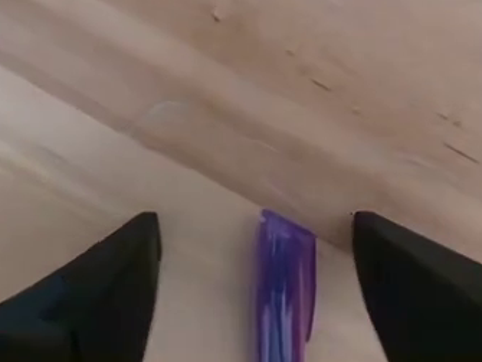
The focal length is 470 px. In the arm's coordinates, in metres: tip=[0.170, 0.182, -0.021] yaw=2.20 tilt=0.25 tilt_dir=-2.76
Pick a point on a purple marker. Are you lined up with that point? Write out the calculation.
Purple marker: at (285, 312)
Going straight down, the gripper lands at: (261, 236)
Offset right in the image: about 0.006 m
Offset up in the image: about -0.018 m
Image right, in the arm's axes = (cos(yaw), sin(yaw)) = (cos(2.20), sin(2.20)) = (-0.589, 0.808)
Image up, in the arm's axes = (-sin(yaw), cos(yaw)) = (-0.808, -0.589)
Move = offset right * image right + offset up * image up = 0.006 * (-0.589, 0.808) + (-0.018) * (-0.808, -0.589) = (0.011, 0.015) m
Target = tip + move = (0.170, 0.182) + (0.011, 0.015) = (0.181, 0.197) m
Distance to move = sqrt(0.011^2 + 0.015^2) = 0.019 m
Lined up (within 0.02 m)? 0.019 < 0.02, so yes
